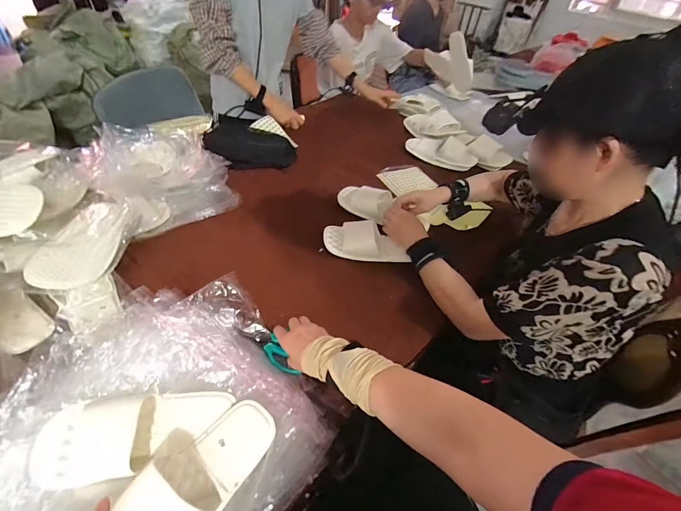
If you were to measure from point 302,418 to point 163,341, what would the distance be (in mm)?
245

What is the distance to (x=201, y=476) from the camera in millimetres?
426

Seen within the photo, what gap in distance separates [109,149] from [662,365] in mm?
1463

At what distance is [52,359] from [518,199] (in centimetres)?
98.3

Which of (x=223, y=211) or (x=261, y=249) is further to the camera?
(x=223, y=211)

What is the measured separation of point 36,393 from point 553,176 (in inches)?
33.83

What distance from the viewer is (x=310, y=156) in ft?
3.86

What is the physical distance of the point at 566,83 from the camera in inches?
20.83

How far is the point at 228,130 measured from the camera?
1.14m

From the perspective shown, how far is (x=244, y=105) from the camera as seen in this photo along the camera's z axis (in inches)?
46.99

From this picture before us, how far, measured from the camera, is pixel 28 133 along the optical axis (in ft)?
5.10

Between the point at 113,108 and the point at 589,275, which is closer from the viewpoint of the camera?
the point at 589,275

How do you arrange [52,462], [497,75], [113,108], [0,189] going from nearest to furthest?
[52,462] → [0,189] → [113,108] → [497,75]

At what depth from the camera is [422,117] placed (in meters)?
1.27

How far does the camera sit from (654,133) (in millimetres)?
500

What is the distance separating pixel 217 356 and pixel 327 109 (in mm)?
1079

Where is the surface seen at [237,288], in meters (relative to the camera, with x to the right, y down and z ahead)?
(-0.192, 0.061, 0.624)

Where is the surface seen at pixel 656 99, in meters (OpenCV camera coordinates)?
(0.449, -0.222, 0.478)

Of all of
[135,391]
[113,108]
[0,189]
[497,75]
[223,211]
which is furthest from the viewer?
[497,75]

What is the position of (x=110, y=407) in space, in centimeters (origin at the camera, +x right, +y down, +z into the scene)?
(-31.2, 20.6, 45.6)

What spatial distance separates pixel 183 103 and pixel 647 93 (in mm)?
1711

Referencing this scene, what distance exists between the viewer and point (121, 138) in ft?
3.26

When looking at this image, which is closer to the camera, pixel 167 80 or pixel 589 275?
pixel 589 275
